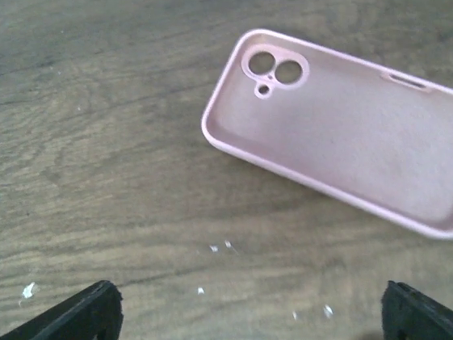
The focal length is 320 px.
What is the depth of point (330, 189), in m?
0.172
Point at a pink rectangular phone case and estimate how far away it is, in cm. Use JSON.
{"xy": [399, 145], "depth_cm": 17.1}
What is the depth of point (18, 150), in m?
0.206
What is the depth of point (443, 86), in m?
0.179
